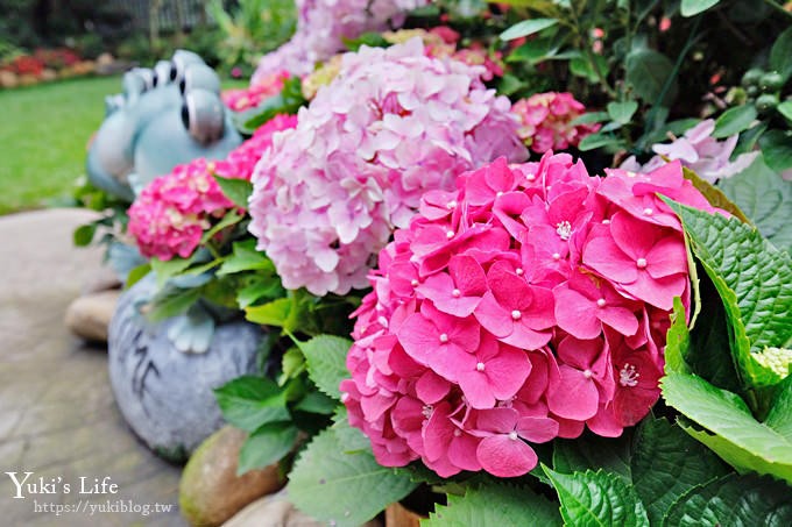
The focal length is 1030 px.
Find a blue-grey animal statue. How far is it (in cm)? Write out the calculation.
Location: (160, 125)
Edges: (90, 180), (218, 78)
Apparent span = √((218 − 90)² + (180 − 78)²) = 164 px
Physical span ≈ 14.2 cm
Distance = focal length × physical span / apparent span = 1030 × 14.2 / 164 = 89.2 cm
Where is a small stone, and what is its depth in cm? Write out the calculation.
Location: (92, 314)
Edges: (73, 333), (119, 290)
Apparent span = √((119 − 73)² + (333 − 290)²) = 63 px
Physical span ≈ 6.5 cm
Distance = focal length × physical span / apparent span = 1030 × 6.5 / 63 = 106.3 cm
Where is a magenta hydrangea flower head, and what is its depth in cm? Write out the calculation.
Location: (518, 313)
Edges: (365, 432), (690, 184)
Apparent span = √((690 − 365)² + (432 − 184)²) = 409 px
Physical span ≈ 20.5 cm
Distance = focal length × physical span / apparent span = 1030 × 20.5 / 409 = 51.6 cm
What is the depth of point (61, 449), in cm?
88.6
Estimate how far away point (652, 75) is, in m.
0.674
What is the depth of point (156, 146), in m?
0.869
